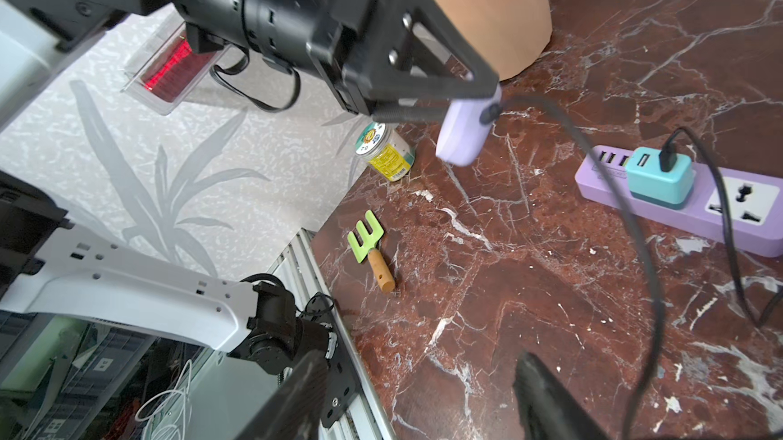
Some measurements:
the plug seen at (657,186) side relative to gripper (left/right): right
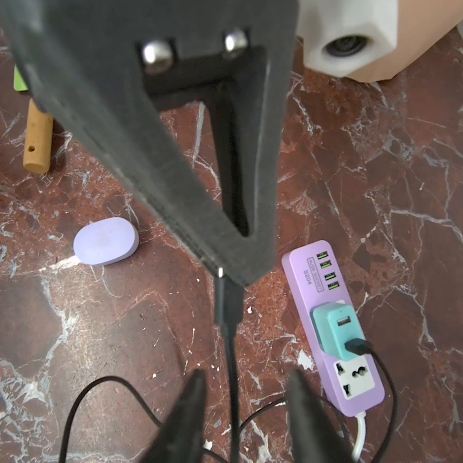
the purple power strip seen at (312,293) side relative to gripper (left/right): right
